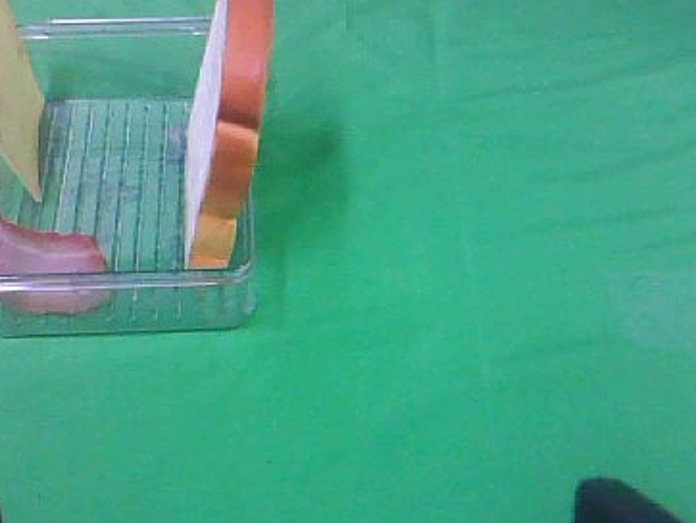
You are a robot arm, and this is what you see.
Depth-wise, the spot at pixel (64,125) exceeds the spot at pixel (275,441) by 0.126 metres.
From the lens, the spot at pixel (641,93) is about 0.592 metres away.
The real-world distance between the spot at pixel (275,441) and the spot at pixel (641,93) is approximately 0.320 metres.
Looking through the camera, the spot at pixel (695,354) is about 0.468 metres away.
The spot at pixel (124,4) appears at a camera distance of 0.627 metres.
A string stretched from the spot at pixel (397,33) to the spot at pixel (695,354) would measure 0.276 metres.
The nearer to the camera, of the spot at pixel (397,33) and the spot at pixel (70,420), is the spot at pixel (70,420).
